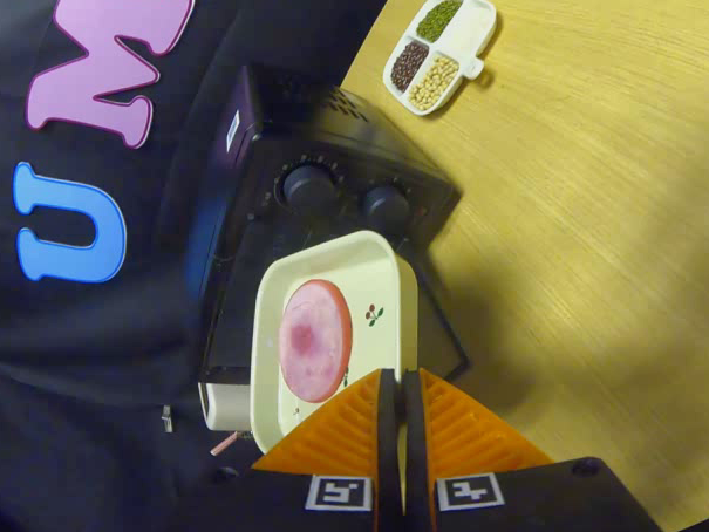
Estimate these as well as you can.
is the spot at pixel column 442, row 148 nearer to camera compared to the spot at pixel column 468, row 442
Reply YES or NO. NO.
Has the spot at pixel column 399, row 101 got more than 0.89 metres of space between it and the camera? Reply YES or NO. NO.
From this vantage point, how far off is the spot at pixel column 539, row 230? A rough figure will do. 0.25 metres.
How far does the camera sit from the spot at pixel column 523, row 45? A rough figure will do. 0.26 metres.
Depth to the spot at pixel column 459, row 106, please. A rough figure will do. 0.34 metres.
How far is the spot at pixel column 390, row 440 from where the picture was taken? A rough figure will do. 0.10 metres.
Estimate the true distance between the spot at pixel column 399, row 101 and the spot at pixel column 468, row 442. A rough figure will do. 0.45 metres.
